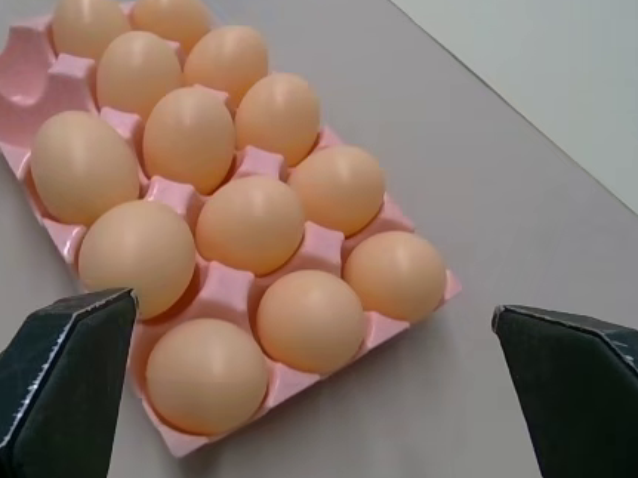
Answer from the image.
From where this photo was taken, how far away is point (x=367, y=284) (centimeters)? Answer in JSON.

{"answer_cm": 23.0}

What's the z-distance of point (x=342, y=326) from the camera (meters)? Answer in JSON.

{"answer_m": 0.207}

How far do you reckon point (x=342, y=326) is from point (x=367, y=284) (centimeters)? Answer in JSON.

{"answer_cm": 2.9}

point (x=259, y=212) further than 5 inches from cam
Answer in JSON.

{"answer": true}

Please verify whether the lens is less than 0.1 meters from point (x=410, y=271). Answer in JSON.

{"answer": false}

